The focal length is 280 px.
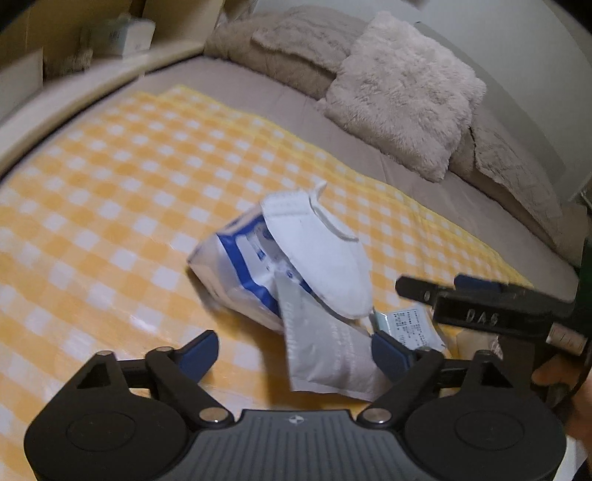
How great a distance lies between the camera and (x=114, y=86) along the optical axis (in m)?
0.292

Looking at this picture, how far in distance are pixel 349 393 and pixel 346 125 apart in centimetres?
56.8

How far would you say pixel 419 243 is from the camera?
399 mm

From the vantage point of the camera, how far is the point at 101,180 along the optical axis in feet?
0.691

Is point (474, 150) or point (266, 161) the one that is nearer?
point (266, 161)

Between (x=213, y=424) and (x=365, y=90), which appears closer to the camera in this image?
(x=213, y=424)

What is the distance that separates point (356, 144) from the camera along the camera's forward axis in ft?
1.789

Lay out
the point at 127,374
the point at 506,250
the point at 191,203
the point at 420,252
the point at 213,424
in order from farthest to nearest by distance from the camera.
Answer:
the point at 506,250, the point at 420,252, the point at 191,203, the point at 127,374, the point at 213,424

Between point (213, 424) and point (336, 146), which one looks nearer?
point (213, 424)

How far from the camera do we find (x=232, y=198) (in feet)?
0.932

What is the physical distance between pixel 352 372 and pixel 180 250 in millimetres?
167

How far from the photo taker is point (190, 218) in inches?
9.53

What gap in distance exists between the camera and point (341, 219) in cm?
35.4

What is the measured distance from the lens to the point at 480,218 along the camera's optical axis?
609 millimetres

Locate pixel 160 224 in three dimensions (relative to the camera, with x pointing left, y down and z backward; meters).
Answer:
(0.120, -0.041, -0.222)

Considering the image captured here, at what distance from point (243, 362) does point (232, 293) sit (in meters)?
0.052

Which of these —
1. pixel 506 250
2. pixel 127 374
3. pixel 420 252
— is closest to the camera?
pixel 127 374

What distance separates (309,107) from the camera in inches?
22.24

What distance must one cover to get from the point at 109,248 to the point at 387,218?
364mm

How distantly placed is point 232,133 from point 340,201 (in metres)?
0.184

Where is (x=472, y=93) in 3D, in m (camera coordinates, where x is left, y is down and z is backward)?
(-0.444, -0.443, -0.481)

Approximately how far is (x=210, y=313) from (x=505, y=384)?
189mm

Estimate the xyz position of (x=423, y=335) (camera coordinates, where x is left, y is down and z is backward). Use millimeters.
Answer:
(-146, 74, -286)
